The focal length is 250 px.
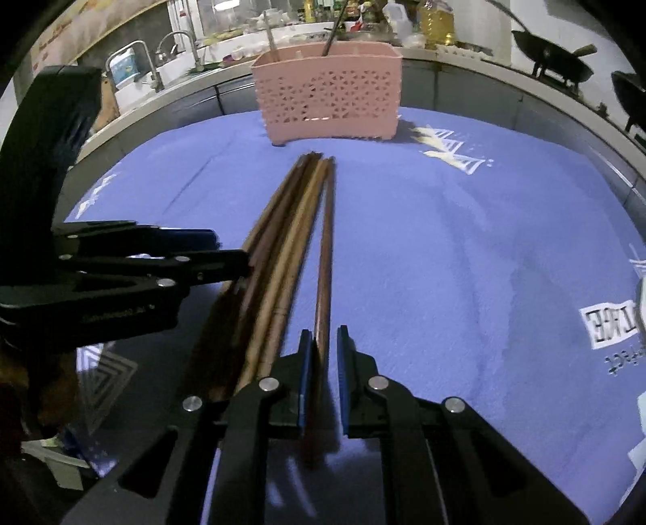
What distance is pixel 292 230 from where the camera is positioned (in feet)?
0.554

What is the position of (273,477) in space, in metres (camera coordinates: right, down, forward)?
(-0.025, 0.096, 0.088)

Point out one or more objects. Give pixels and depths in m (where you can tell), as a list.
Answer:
- tap [194, 52]
- pink perforated basket [327, 101]: 0.221 m

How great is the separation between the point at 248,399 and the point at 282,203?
152 millimetres

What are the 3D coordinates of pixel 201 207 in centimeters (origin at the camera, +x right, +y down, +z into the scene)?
(-11.9, -6.6, 21.2)

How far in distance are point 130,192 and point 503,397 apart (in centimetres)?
46.8

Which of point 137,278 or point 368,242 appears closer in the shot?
point 137,278

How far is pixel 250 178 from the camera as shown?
0.751 feet

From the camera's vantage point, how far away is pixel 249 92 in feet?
1.847

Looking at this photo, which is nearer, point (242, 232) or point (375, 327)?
point (375, 327)

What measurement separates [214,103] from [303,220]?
68.5 cm

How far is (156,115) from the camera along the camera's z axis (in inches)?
19.95

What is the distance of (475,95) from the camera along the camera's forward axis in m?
0.506

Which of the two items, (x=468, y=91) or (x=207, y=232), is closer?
(x=207, y=232)

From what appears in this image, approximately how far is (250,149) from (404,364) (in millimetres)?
289

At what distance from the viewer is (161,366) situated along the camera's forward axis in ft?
0.418

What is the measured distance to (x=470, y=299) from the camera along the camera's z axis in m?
0.132

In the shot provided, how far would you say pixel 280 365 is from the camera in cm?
9.0
